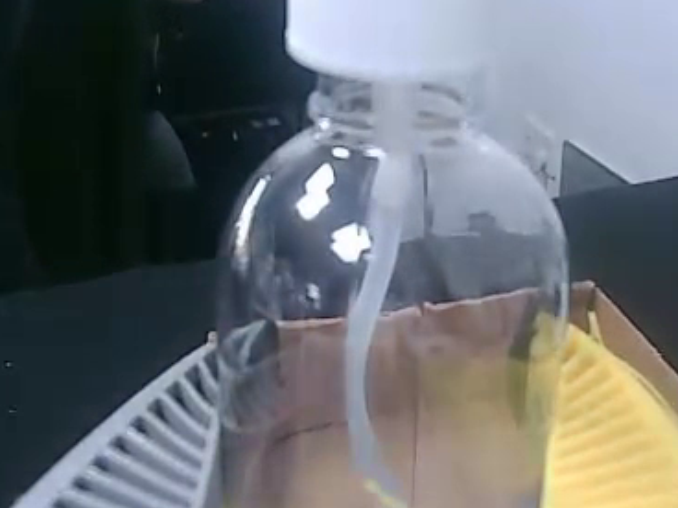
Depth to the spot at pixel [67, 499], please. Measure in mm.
91 mm or so.
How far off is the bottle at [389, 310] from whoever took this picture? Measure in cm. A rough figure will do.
Somewhere near 9 cm.
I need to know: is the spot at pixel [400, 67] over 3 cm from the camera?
yes
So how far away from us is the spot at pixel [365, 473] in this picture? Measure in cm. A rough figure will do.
Close to 9 cm.
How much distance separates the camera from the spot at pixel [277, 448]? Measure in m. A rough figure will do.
Around 0.10 m.
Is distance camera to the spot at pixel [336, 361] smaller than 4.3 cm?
no
